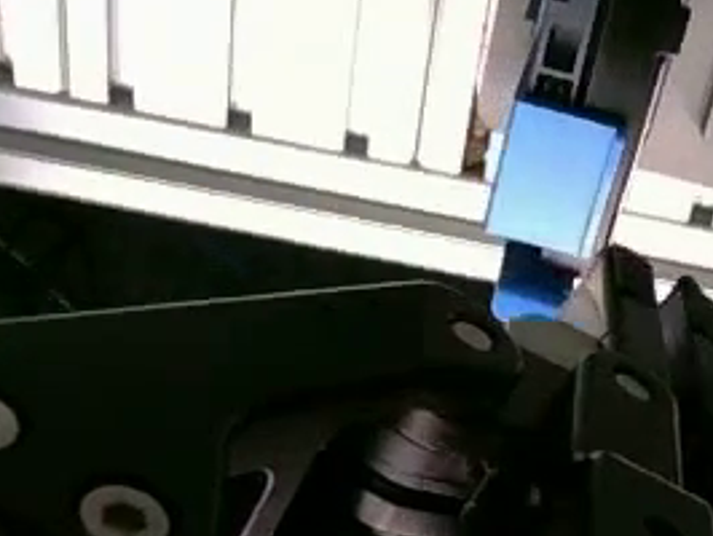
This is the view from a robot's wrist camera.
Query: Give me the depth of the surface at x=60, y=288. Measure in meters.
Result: 1.43 meters
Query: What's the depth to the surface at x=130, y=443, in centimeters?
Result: 8 centimeters
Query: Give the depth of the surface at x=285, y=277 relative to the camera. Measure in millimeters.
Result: 1359 millimeters
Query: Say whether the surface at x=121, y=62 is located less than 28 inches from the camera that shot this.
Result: yes
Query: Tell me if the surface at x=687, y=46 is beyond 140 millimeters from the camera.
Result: yes
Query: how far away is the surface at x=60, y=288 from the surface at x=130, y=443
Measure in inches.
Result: 55 inches
